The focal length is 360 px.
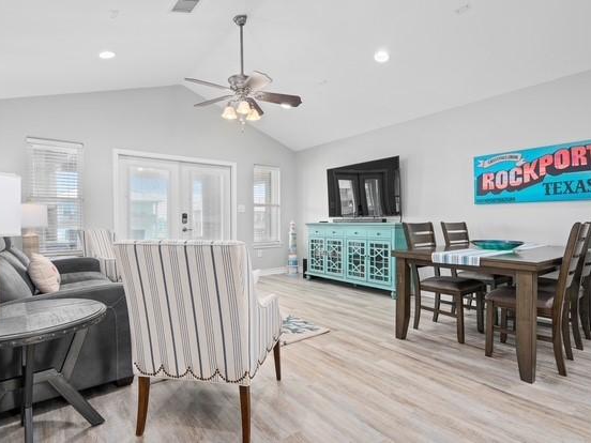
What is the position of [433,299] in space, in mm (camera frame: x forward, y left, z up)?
(4619, -1751, -987)

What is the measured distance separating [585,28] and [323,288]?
4040 millimetres

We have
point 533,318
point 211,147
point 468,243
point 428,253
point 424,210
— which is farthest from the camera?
point 211,147

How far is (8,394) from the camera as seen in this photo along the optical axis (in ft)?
6.13

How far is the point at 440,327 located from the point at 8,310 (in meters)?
3.22

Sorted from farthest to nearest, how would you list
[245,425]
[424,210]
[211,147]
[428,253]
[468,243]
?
[211,147] > [424,210] > [468,243] > [428,253] > [245,425]

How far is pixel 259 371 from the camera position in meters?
2.49

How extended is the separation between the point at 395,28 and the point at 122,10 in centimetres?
240

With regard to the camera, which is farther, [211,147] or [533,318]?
[211,147]

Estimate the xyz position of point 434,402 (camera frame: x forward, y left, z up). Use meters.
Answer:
(2.04, -0.78, -1.02)

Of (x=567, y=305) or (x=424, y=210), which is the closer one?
(x=567, y=305)

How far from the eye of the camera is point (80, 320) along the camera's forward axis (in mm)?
1593

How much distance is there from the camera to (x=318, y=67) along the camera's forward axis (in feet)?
14.3

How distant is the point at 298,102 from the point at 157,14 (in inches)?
55.7

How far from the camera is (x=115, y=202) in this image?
16.4 feet

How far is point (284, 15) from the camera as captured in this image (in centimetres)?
356

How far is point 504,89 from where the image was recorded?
3.91 metres

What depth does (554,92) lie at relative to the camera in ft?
11.8

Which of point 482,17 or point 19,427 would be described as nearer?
point 19,427

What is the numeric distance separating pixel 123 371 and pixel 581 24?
4.28 meters

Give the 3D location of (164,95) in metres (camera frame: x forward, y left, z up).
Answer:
(5.41, 1.95, 1.87)

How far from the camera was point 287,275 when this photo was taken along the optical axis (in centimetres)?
656

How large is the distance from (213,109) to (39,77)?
2.57m
